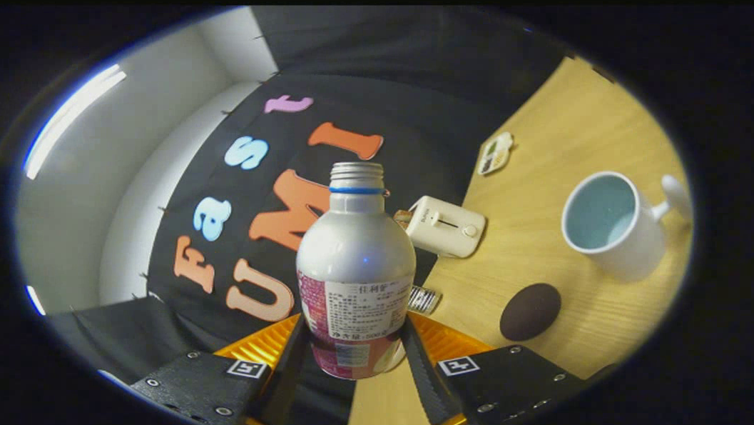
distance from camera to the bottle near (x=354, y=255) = 9.7 centimeters
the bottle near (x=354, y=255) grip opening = 5.6 centimeters
